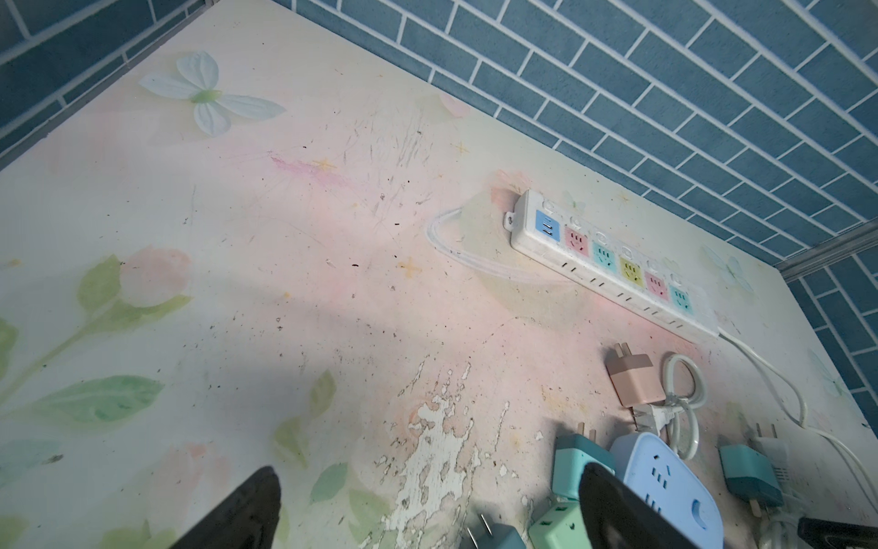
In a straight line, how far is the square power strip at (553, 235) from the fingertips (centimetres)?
31.9 cm
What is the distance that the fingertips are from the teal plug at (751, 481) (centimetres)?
40.8 cm
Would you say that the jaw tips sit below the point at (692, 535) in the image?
no
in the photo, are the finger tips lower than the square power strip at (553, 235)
yes
